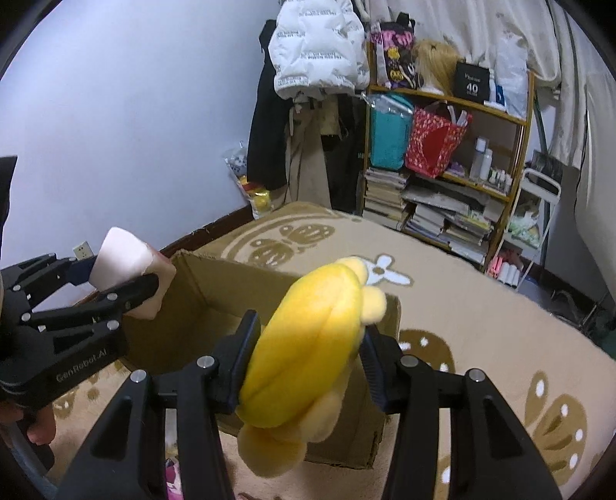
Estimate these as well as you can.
[request] what depth is the yellow plush toy located at (308, 327) at
(1) 17.2 centimeters
(2) 35.8 centimeters
(3) 4.0 centimeters
(4) 8.3 centimeters
[reply] (4)
[request] what depth is the white block located at (123, 254) at
(1) 7.4 centimeters
(2) 4.0 centimeters
(3) 24.5 centimeters
(4) 13.4 centimeters
[reply] (4)
[request] what depth is pixel (339, 428) at
(1) 12.9 centimeters
(2) 19.3 centimeters
[reply] (2)
[request] what depth is the cardboard box located at (216, 285) at
(1) 8.7 centimeters
(2) 26.7 centimeters
(3) 15.2 centimeters
[reply] (2)
